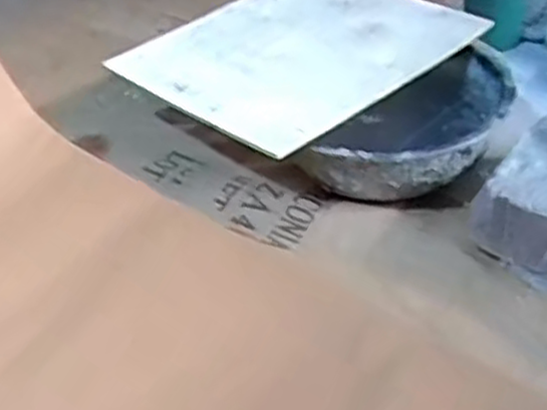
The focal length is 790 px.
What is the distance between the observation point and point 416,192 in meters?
0.647

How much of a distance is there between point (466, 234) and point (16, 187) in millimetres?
338

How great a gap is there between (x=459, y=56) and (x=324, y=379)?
0.354 m

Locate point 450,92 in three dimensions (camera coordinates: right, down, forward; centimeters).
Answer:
(16.2, -10.3, 71.2)

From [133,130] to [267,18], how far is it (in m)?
0.176

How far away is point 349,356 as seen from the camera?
1.683 feet

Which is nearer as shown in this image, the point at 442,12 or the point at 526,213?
the point at 526,213

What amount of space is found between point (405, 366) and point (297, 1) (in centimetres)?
46.0

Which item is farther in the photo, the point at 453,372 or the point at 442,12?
the point at 442,12

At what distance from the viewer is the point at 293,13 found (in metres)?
0.811

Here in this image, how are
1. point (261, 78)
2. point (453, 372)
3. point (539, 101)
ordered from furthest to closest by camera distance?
point (539, 101), point (261, 78), point (453, 372)

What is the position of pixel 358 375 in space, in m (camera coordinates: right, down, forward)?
(0.056, 0.112, 0.510)

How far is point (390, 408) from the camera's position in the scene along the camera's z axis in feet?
1.658

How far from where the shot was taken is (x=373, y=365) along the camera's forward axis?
0.509 m

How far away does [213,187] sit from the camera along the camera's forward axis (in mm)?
708

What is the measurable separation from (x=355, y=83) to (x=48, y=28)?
535 mm

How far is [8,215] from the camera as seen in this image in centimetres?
54.8

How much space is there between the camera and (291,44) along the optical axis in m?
0.750

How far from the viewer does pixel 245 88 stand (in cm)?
68.1

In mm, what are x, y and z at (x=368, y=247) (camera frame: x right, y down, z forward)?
(76, 33, 619)

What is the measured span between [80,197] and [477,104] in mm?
356

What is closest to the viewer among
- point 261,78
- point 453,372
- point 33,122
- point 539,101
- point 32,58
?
point 453,372

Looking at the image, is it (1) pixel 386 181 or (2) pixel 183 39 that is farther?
(2) pixel 183 39
